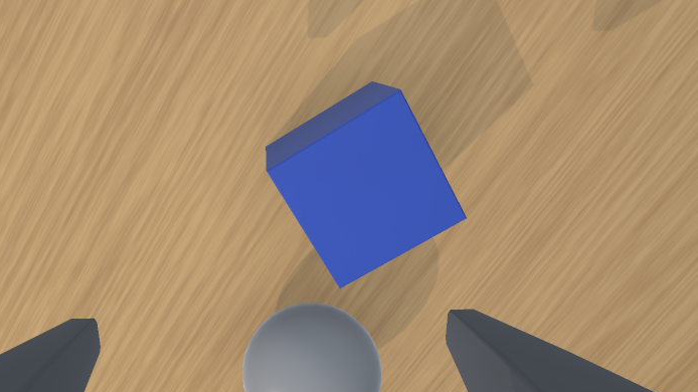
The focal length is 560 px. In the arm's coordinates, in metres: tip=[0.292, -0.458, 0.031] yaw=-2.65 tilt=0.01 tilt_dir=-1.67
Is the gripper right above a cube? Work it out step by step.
Cube: pixel (363, 182)
Where the gripper would land: (269, 224)
Error right in the picture ≈ 0.031 m
Error up in the picture ≈ 0.029 m
Picture right, in the arm's axes = (cos(yaw), sin(yaw)) = (cos(-2.65), sin(-2.65)) = (-0.882, -0.472)
Picture up, in the arm's axes = (-sin(yaw), cos(yaw)) = (0.472, -0.882)
Move = error right * picture right + error up * picture up = 0.031 * (-0.882, -0.472) + 0.029 * (0.472, -0.882) = (-0.014, -0.040) m
New position = tip + move = (0.292, -0.458) + (-0.014, -0.040) = (0.278, -0.498) m
Length of the move = sqrt((-0.014)^2 + (-0.040)^2) = 0.042 m
Lined up (within 0.02 m)? 0.042 >= 0.02, so no
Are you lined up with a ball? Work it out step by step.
Ball: pixel (312, 374)
Where the gripper would land: (269, 224)
Error right in the picture ≈ 0.015 m
Error up in the picture ≈ -0.041 m
Picture right, in the arm's axes = (cos(yaw), sin(yaw)) = (cos(-2.65), sin(-2.65)) = (-0.882, -0.472)
Picture up, in the arm's axes = (-sin(yaw), cos(yaw)) = (0.472, -0.882)
Move = error right * picture right + error up * picture up = 0.015 * (-0.882, -0.472) + (-0.041) * (0.472, -0.882) = (-0.033, 0.029) m
New position = tip + move = (0.292, -0.458) + (-0.033, 0.029) = (0.259, -0.429) m
Length of the move = sqrt((-0.033)^2 + 0.029^2) = 0.044 m
Lined up (within 0.02 m)? 0.044 >= 0.02, so no
